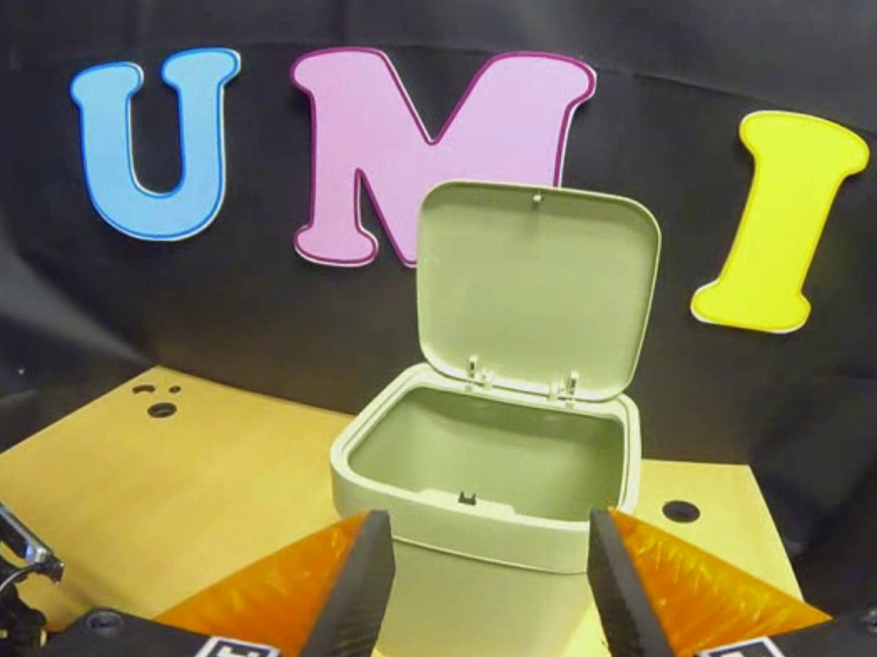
(1) Check this for me: is the pale bin lid wider than 3 inches?
Solution: Yep.
(2) What should the robot do to move the pale bin lid at (533, 253) to where the pale green garbage bin at (488, 448) is? Give the distances along the camera's left/right, up/down and forward/back. I need it in inches.
Solution: left by 1.4, then down by 8.2, then forward by 3.8
